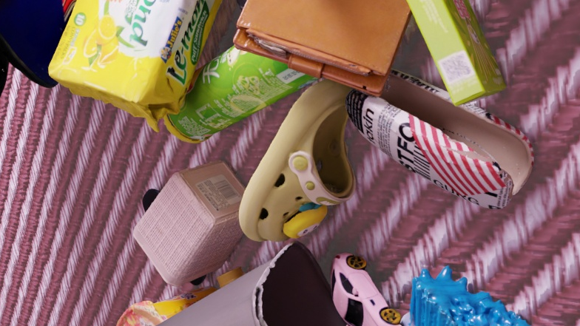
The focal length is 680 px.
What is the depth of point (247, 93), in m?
0.631
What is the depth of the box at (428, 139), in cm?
56.6
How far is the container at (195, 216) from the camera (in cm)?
76.3
